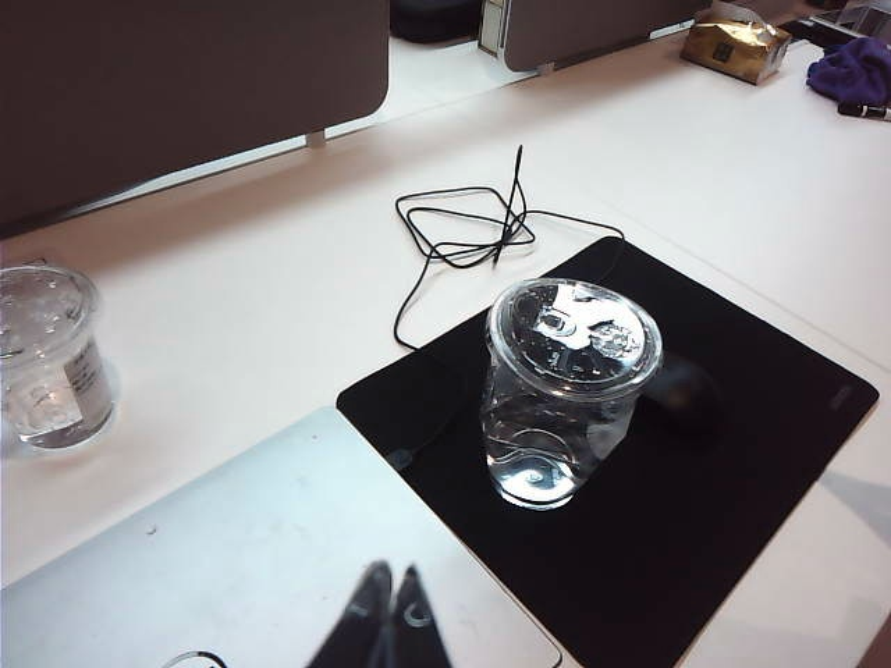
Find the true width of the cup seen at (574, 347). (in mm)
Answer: 86 millimetres
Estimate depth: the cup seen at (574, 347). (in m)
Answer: 0.345 metres
